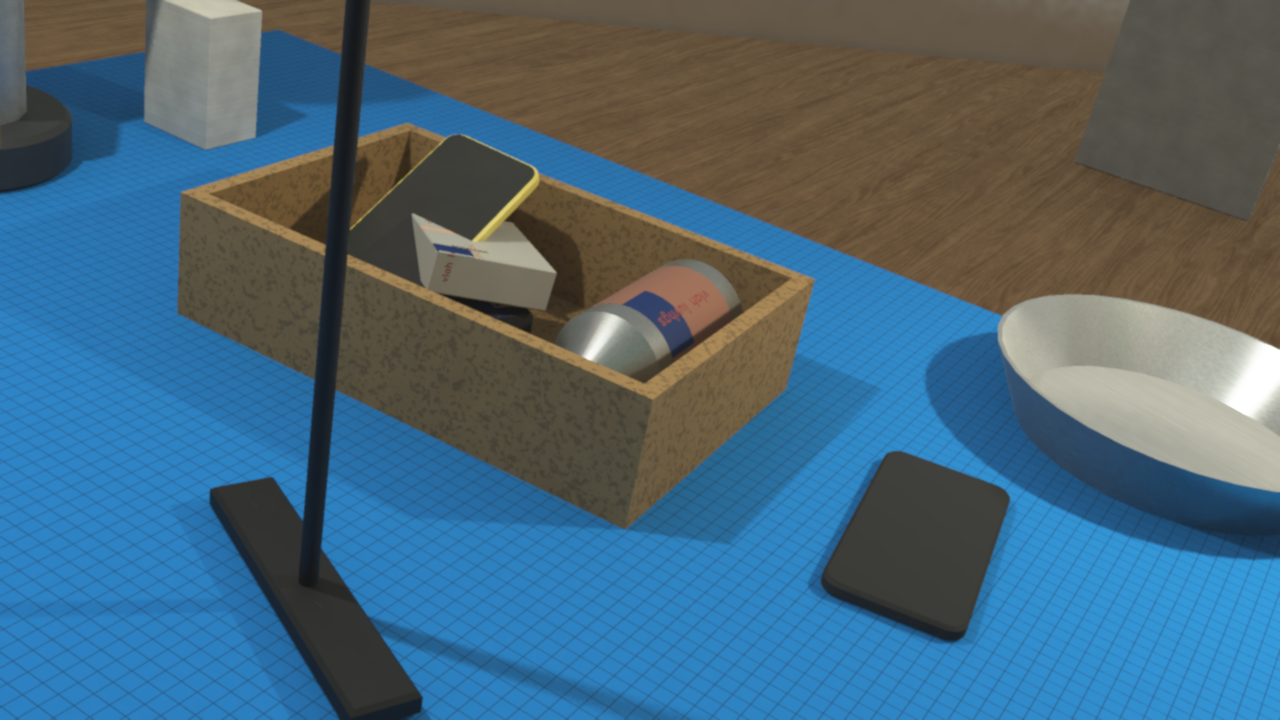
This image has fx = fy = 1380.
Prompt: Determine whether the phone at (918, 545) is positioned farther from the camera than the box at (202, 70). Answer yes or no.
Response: no

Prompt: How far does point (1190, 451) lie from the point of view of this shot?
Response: The scene depth at point (1190, 451) is 0.857 meters.

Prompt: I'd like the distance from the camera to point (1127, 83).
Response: In camera coordinates, point (1127, 83) has a depth of 3.545 meters.

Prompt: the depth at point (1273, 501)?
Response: In camera coordinates, point (1273, 501) has a depth of 0.751 meters.

